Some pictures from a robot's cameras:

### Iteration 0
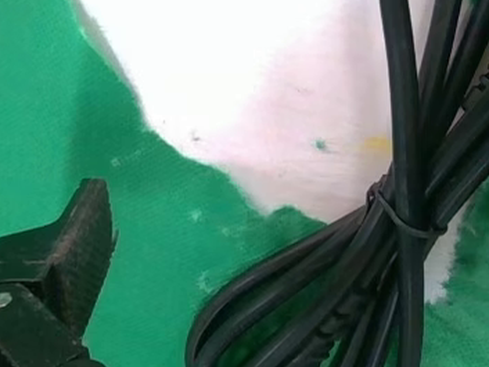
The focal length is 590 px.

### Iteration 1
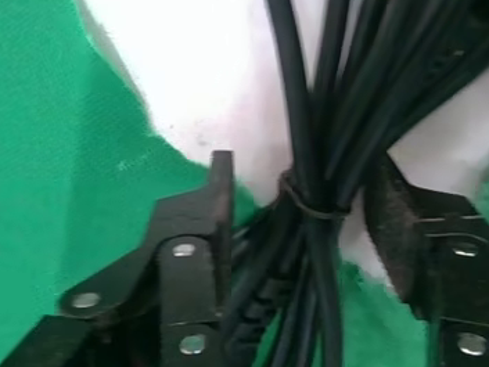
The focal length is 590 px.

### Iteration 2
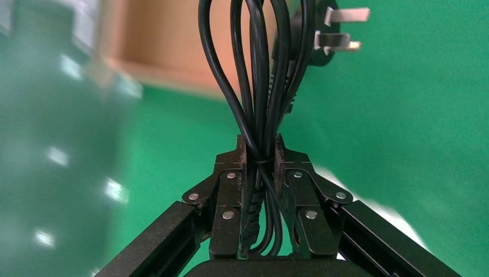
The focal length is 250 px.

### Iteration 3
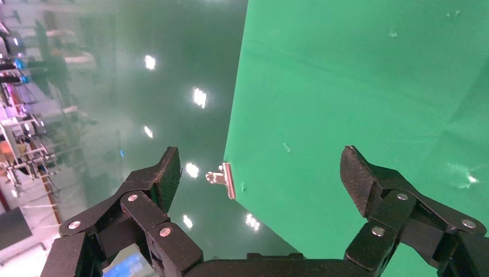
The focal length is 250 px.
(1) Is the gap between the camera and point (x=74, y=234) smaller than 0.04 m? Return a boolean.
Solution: false
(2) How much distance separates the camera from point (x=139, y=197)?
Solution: 0.104 m
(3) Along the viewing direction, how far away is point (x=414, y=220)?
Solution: 0.097 m
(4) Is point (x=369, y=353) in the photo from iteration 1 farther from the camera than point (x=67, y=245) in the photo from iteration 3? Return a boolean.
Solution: true
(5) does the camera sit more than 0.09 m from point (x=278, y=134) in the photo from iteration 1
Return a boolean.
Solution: true
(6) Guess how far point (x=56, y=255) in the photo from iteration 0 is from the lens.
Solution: 0.123 m
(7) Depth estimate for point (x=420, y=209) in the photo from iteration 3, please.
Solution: 0.103 m
